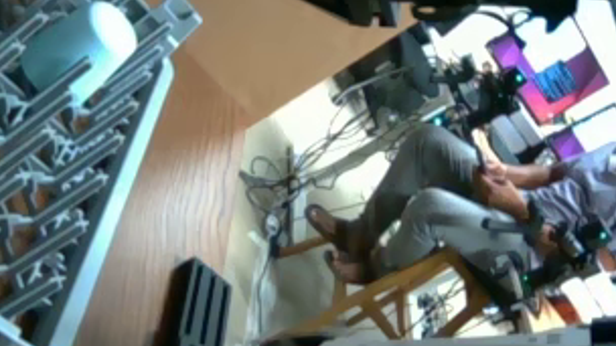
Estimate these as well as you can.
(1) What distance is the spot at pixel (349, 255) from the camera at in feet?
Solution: The distance between the camera and the spot at pixel (349, 255) comes out to 7.2 feet.
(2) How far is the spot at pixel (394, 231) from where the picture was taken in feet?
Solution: Along the camera's viewing axis, the spot at pixel (394, 231) is 6.9 feet out.
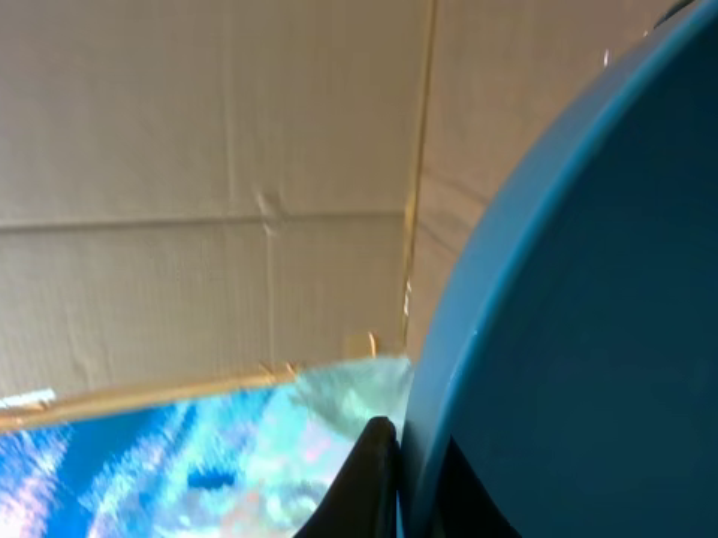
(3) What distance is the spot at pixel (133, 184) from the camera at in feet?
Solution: The distance between the camera and the spot at pixel (133, 184) comes out to 1.7 feet.
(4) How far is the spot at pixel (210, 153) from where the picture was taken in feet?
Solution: Along the camera's viewing axis, the spot at pixel (210, 153) is 1.7 feet out.
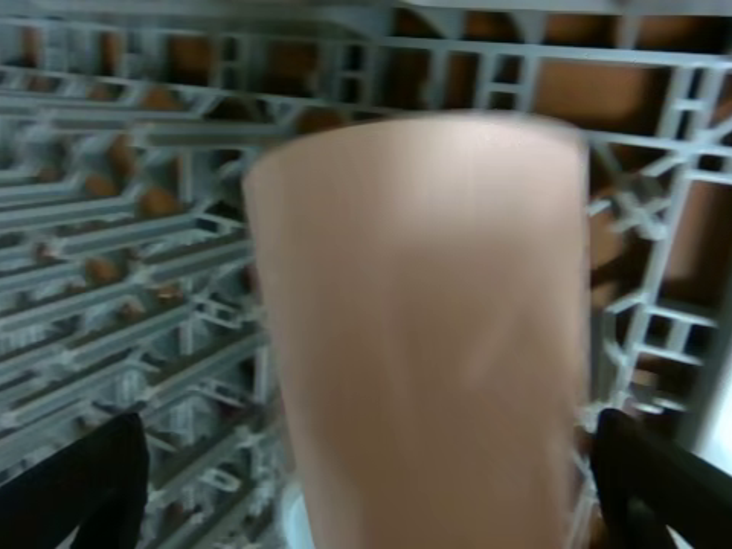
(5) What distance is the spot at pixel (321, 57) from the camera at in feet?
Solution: The distance between the camera and the spot at pixel (321, 57) comes out to 0.7 feet.
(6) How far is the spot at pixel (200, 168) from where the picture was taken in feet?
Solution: Along the camera's viewing axis, the spot at pixel (200, 168) is 0.9 feet out.
